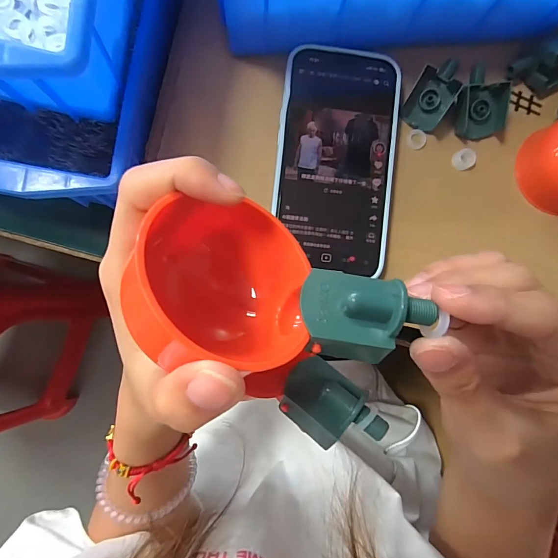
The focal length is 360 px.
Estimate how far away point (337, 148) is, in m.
0.23
